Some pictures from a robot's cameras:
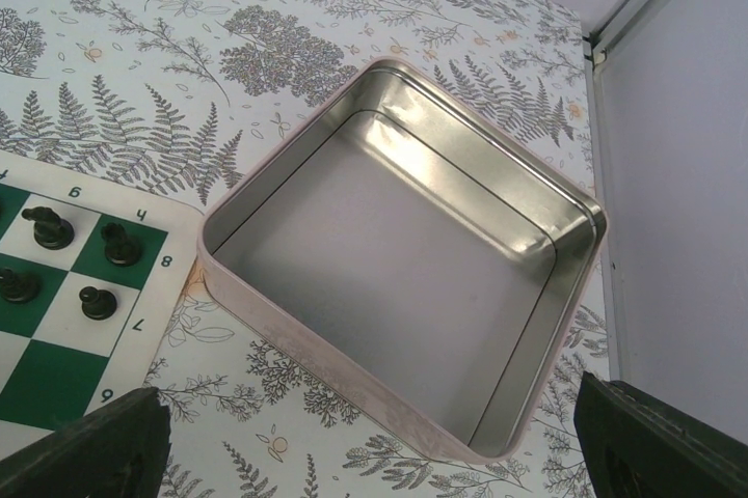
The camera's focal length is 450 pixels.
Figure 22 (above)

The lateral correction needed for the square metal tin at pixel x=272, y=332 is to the left.
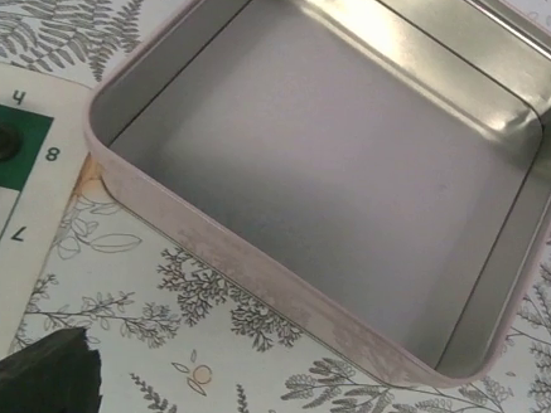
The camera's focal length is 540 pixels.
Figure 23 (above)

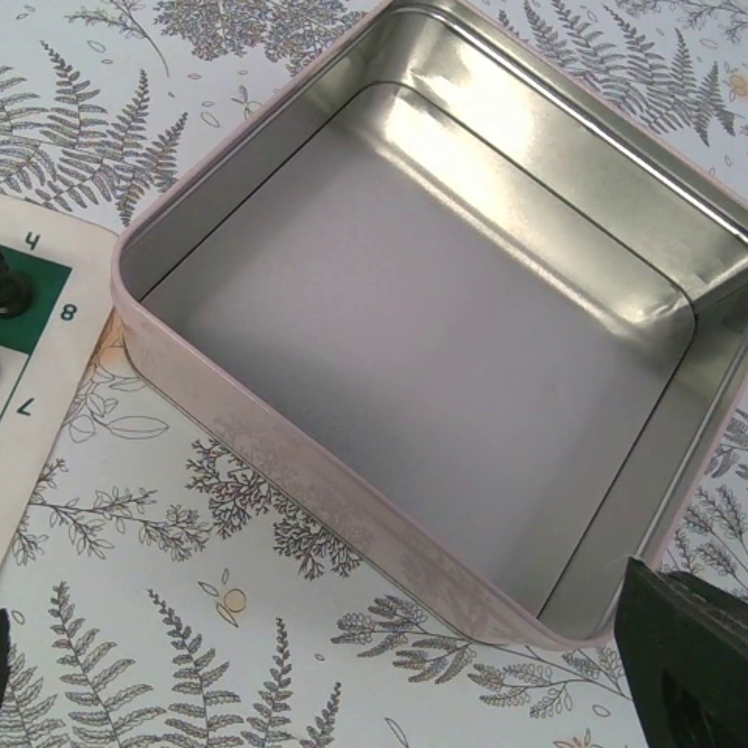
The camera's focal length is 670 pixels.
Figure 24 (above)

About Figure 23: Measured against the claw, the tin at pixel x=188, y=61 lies left.
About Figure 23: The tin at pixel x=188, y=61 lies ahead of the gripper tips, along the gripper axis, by 20 cm.
